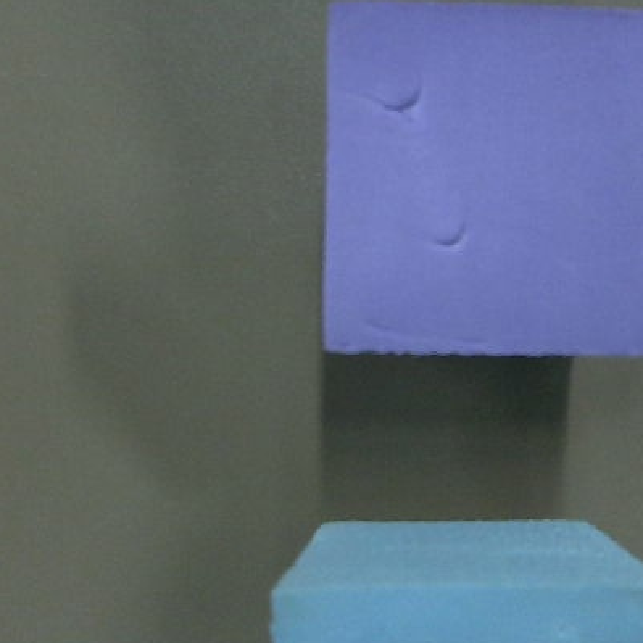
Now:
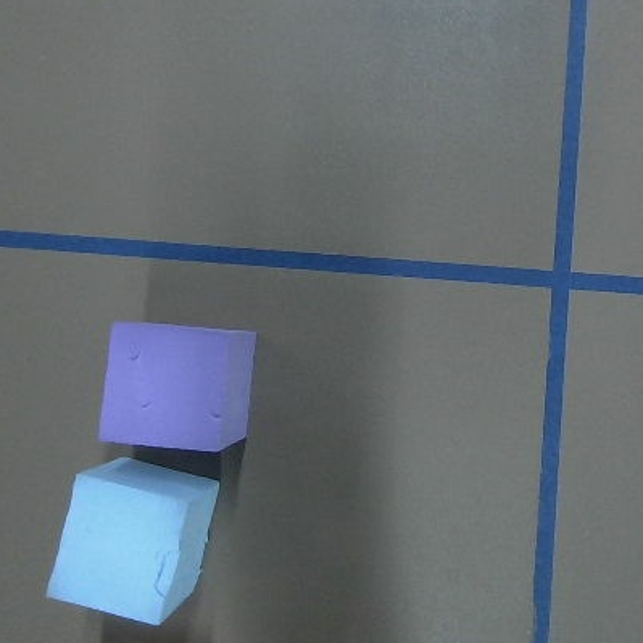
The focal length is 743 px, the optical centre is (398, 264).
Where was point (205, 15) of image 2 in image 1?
out of view
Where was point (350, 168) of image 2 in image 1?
out of view
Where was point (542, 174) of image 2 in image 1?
out of view
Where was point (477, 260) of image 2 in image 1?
out of view
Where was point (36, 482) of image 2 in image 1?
[105, 456]
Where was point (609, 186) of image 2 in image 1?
out of view
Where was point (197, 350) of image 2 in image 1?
[590, 69]
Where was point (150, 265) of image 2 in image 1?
out of view
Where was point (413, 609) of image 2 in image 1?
out of view
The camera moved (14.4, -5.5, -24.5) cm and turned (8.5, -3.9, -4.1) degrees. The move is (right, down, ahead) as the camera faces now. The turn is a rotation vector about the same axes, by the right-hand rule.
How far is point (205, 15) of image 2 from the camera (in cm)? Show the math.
Match in image 1: out of view, so can't triangulate
Depth by eye ~ 45.0 cm
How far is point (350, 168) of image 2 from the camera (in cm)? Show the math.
Match in image 1: out of view, so can't triangulate
Depth by eye ~ 43.8 cm
